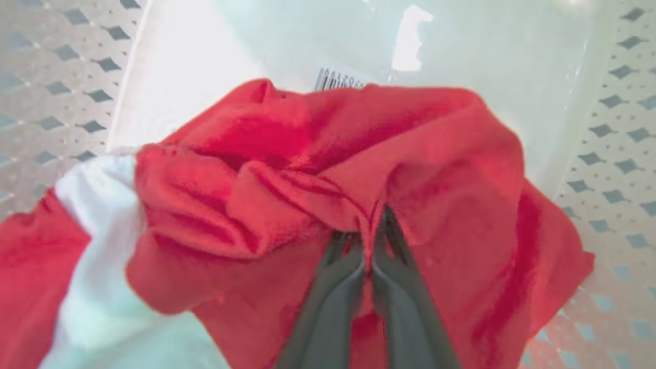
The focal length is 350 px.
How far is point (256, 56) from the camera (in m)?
0.162
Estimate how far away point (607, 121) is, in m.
0.159
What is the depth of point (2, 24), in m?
0.082
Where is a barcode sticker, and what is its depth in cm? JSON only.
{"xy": [334, 77], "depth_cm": 16.6}
